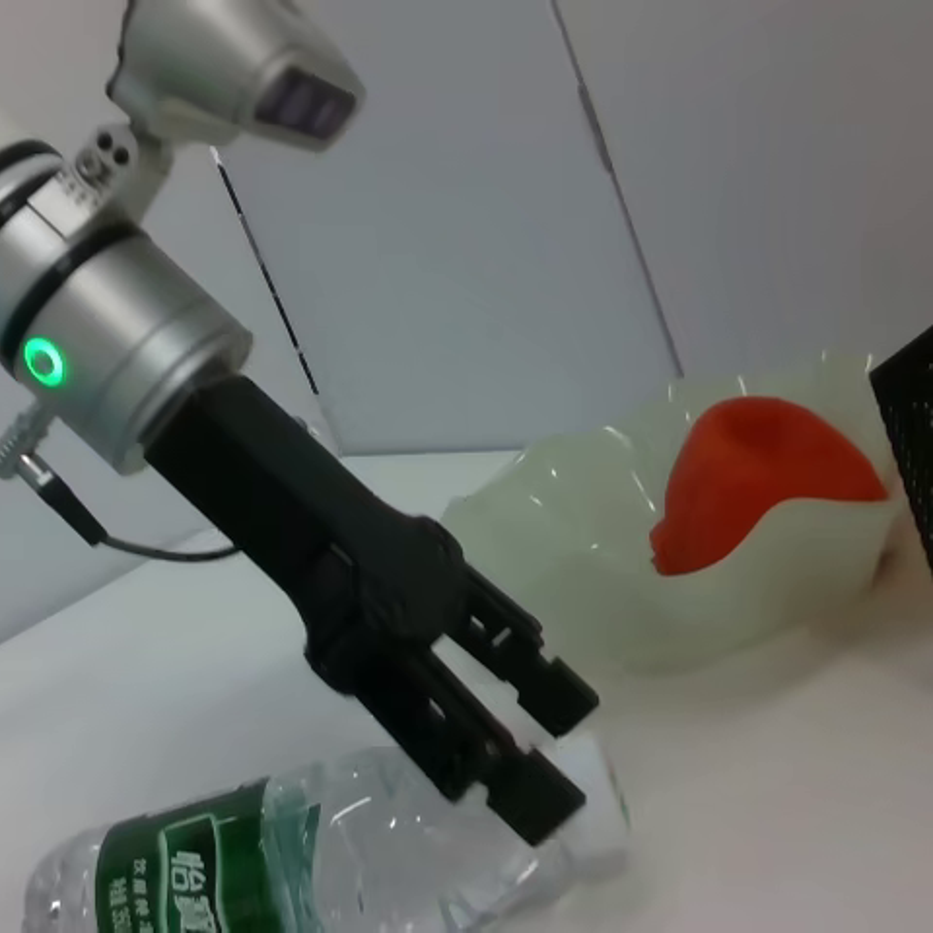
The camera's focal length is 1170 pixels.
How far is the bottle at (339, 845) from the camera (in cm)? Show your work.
Physical size ≈ 18.2 cm
Edges: (39, 866), (626, 826)
Apparent size = sqrt((626 - 39)^2 + (866 - 826)^2) = 588 px
Distance from the camera = focal length * physical size / apparent size = 1170 * 18.2 / 588 = 36.2 cm
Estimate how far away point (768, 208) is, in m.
0.557
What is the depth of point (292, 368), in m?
0.996
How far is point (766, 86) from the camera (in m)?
0.529
